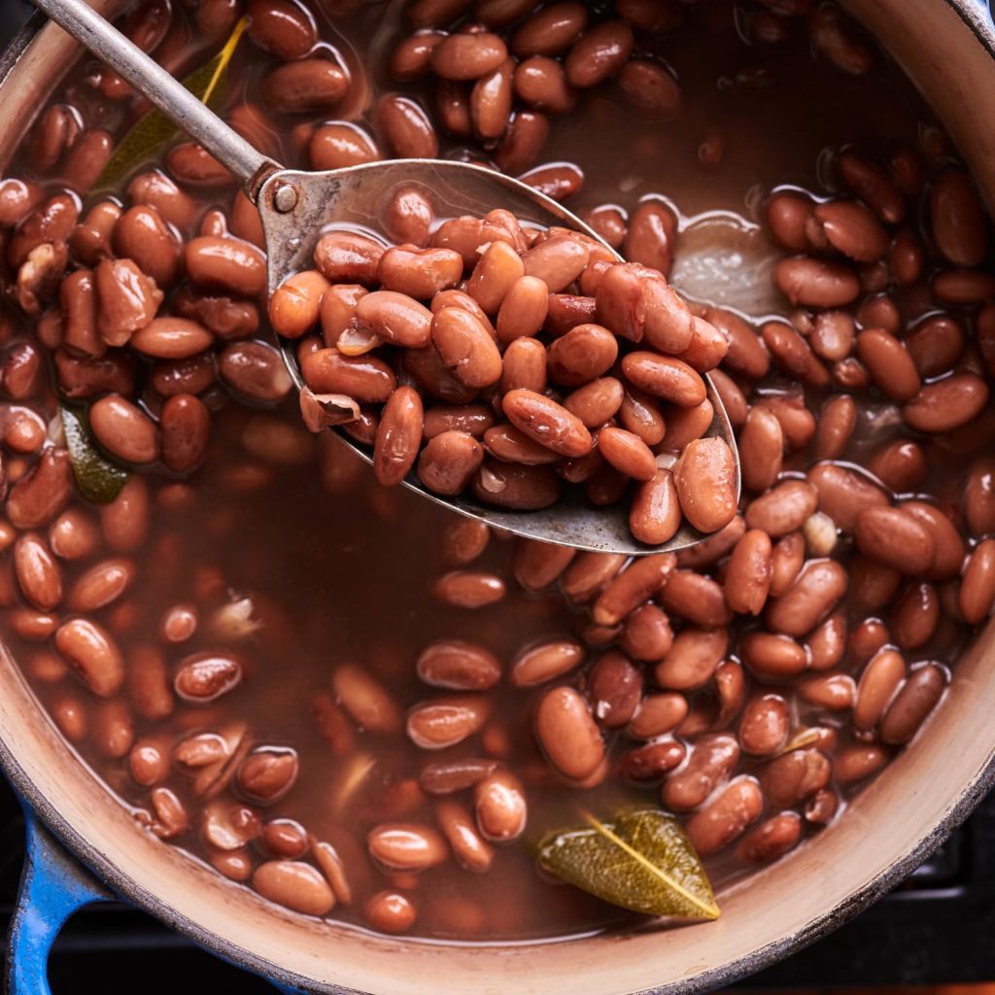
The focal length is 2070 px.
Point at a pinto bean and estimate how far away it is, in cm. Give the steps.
Location: (958, 218)
Opposite edges: (947, 169), (968, 265)
Apparent size = √((968 - 947)² + (265 - 169)²) = 98 px
True size ≈ 1.8 cm
Depth = focal length × true size / apparent size = 2070 × 1.8 / 98 = 38.0 cm
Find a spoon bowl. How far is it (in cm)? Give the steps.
Location: (449, 195)
Opposite edges: (333, 171), (639, 553)
Apparent size = √((639 - 333)² + (553 - 171)²) = 489 px
True size ≈ 8.7 cm
Depth = focal length × true size / apparent size = 2070 × 8.7 / 489 = 36.8 cm
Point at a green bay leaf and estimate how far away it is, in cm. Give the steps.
Location: (634, 865)
Opposite edges: (542, 839), (709, 886)
Apparent size = √((709 - 542)² + (886 - 839)²) = 173 px
True size ≈ 3.2 cm
Depth = focal length × true size / apparent size = 2070 × 3.2 / 173 = 38.3 cm
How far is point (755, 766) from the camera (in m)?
0.388
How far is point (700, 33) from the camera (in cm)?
39.0
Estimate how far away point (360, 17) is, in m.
0.386
